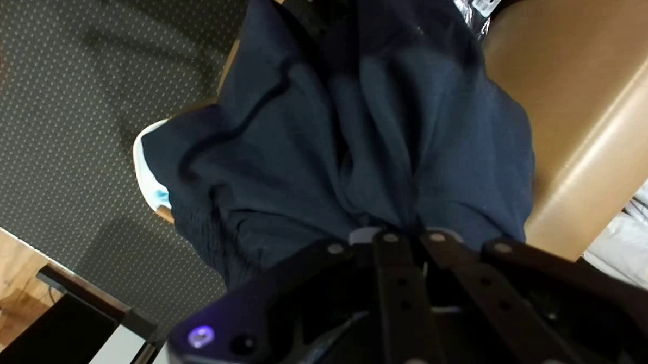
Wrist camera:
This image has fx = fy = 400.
Of the spot at pixel (619,145) and the spot at pixel (62,276), is the latter farther from the camera? yes
Now determine: the spot at pixel (42,296) or the spot at pixel (135,114), which is farther from the camera? spot at pixel (42,296)
The spot at pixel (147,214) — depth, in meters? 1.44
Please estimate how far the spot at pixel (619,145) lies from the spot at pixel (7,195). Measure in meters. 1.80
Is the spot at pixel (458,276) further away from the camera than the spot at pixel (7,195)? no
